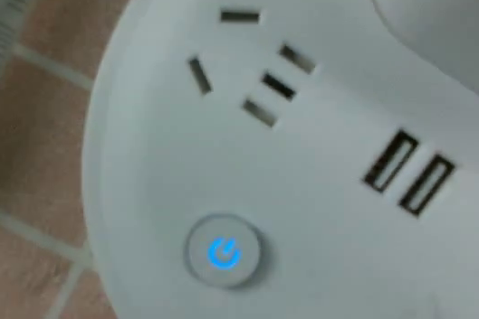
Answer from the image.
Tell me the width of the power button seen at (224,244) in the real world. 15 mm
